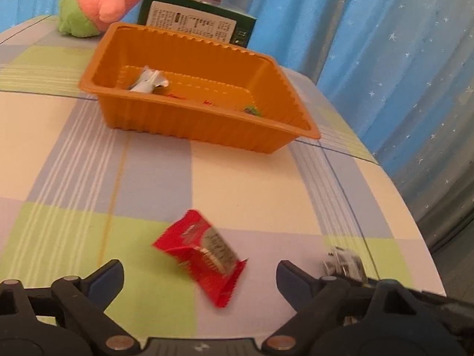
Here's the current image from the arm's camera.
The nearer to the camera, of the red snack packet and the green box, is the red snack packet.
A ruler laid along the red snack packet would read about 6.5 cm.
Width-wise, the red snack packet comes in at 3.7 cm.
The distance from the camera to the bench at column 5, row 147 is 22.5 cm.
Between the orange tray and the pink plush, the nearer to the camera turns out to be the orange tray.
